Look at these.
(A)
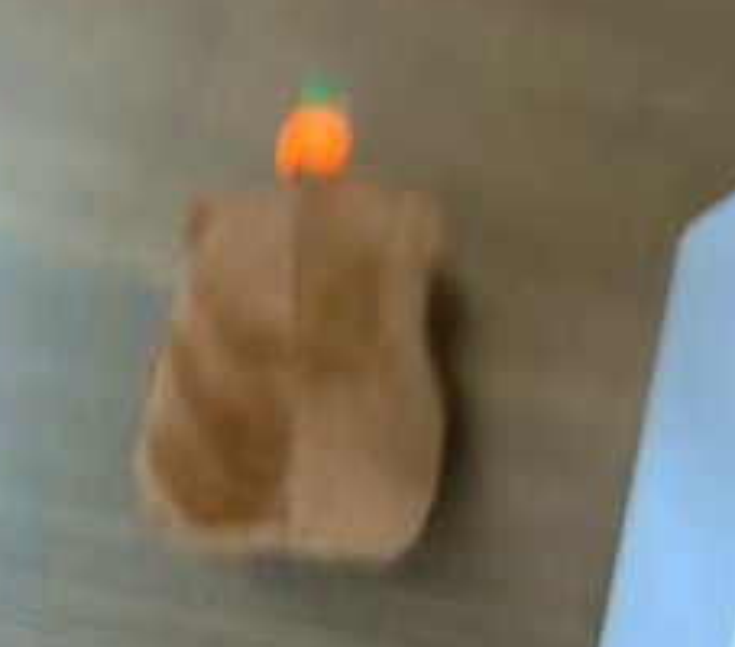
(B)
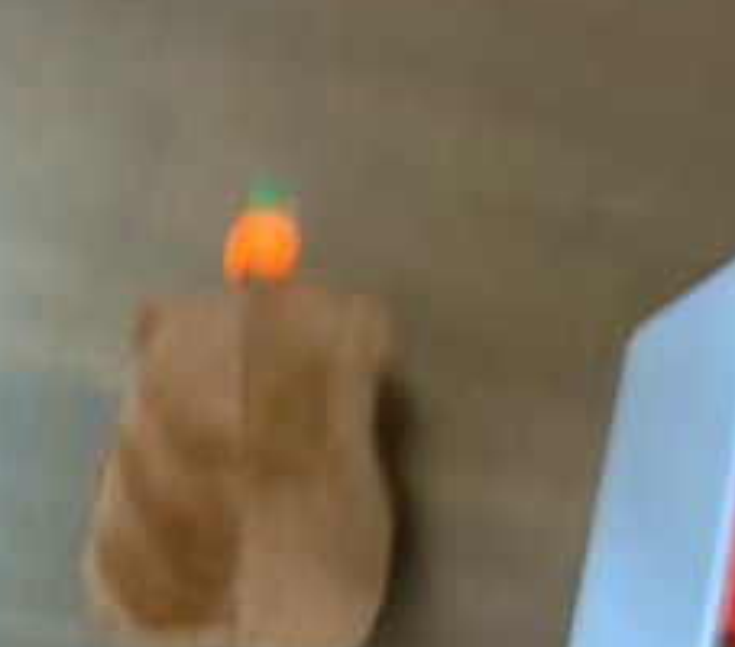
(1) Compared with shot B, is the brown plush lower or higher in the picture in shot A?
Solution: Higher.
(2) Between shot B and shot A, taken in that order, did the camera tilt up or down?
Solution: Down.
